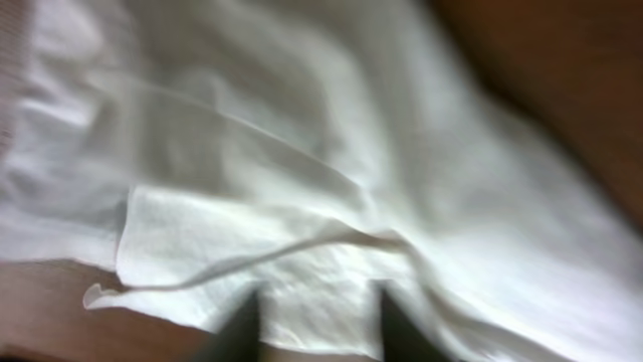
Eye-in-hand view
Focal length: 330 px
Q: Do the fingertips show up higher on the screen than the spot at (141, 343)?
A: Yes.
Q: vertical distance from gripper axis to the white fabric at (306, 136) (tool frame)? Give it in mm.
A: Up: 31 mm.
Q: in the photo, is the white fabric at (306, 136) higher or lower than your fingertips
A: Higher.
